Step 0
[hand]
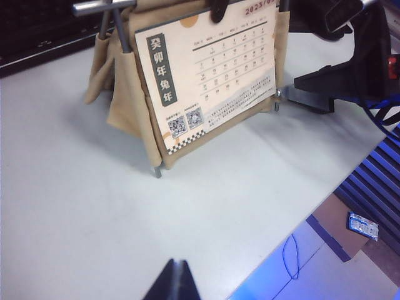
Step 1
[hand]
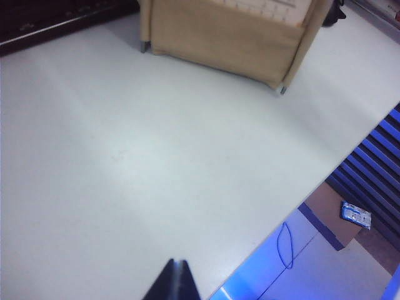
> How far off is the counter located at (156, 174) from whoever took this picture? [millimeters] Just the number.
275
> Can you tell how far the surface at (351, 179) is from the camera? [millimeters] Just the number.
1151
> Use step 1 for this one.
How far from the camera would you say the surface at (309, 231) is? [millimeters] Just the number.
1246
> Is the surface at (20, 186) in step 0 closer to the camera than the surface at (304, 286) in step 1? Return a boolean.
true
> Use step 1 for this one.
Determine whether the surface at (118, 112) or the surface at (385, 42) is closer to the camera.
surface at (118, 112)
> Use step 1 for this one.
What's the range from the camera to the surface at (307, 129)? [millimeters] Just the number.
352
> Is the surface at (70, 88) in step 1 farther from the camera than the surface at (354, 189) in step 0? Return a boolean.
false
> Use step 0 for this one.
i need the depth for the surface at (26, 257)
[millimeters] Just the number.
224
